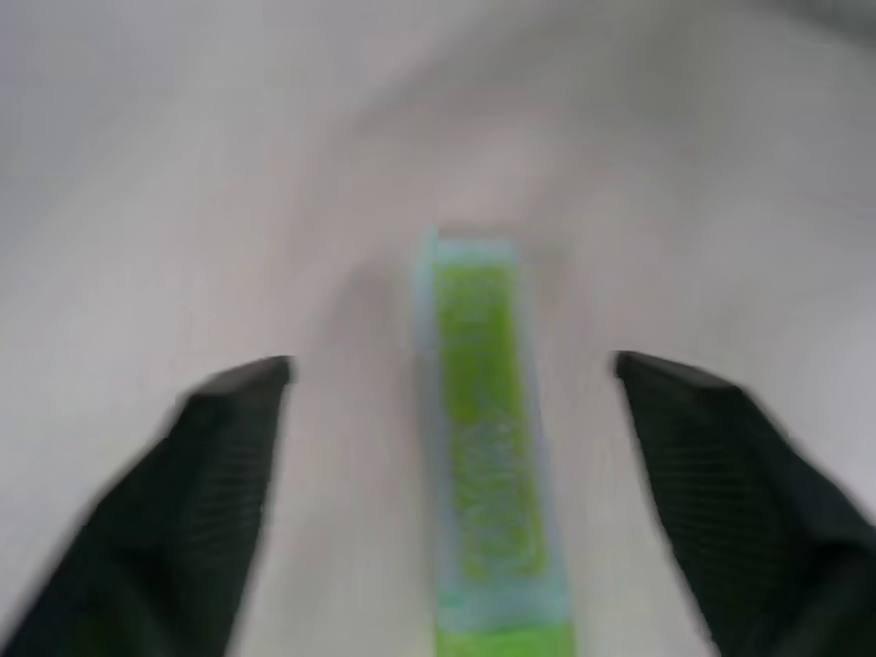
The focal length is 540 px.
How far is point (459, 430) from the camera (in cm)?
12.3
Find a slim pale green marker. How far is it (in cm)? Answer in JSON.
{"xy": [500, 578], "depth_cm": 11.2}
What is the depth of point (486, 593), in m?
0.111
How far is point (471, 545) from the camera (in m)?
0.114
